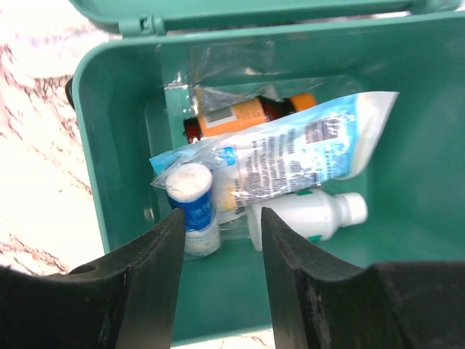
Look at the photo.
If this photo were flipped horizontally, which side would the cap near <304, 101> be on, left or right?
Left

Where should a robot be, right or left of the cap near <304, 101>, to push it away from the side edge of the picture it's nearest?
Right

